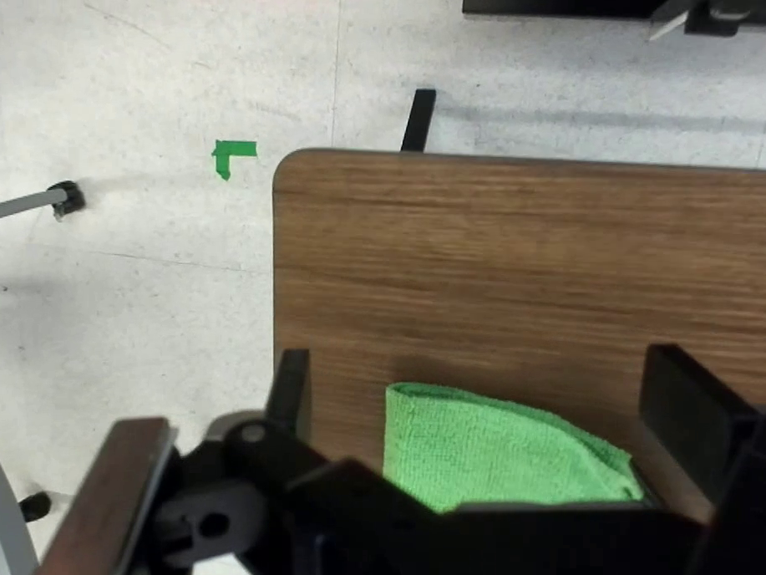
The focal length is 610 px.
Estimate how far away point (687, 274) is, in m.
0.249
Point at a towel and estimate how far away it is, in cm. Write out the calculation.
Pixel: (478, 448)
Edge pixels: (384, 445), (626, 453)
Size in the image = √((626 - 384)² + (453 - 445)²) = 242 px
Actual size ≈ 10.4 cm
Depth = focal length · actual size / size in the image = 610 · 10.4 / 242 = 26.2 cm
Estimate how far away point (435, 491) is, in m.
0.286
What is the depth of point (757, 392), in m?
0.256
